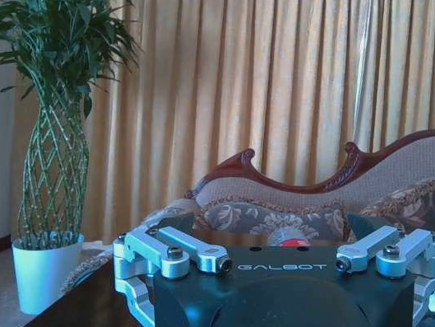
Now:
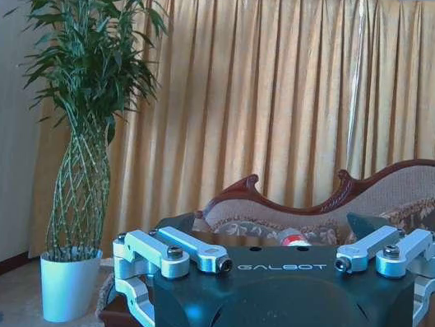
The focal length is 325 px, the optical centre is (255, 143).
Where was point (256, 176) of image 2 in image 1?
[252, 151]
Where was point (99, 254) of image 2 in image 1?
[80, 240]
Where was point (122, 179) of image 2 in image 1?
[107, 156]
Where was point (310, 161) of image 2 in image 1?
[313, 134]
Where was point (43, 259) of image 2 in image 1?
[15, 247]
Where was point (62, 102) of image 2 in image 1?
[27, 69]
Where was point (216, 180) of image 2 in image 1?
[210, 156]
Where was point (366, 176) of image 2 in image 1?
[375, 149]
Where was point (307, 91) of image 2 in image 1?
[309, 55]
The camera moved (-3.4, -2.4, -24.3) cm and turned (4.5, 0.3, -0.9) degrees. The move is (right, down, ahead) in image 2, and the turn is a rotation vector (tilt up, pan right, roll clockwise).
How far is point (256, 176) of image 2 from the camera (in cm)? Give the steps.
Match in image 1: (252, 151)
Lens distortion: small
With the camera's turn undone = (252, 151) rotated by (-4.5, -0.3, 0.9) degrees = (250, 177)
Disparity in x = 250 - 256 = -6 px, too small to triangulate
Estimated depth ≈ 204.3 cm
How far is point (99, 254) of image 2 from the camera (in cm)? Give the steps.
Match in image 1: (80, 240)
Lens distortion: small
With the camera's turn undone = (80, 240) rotated by (-4.5, -0.3, 0.9) degrees = (71, 266)
Disparity in x = 71 - 99 = -28 px
Pixels from centre = 71 - 255 = -184 px
Depth = (focal length * move right - pixels from centre * move ahead) / disparity = (325 * (-3.4) - (-184) * (-24.3)) / (-28) = (-1105 - 4471.2) / (-28) = -5576.2 / (-28) = 199.2 cm
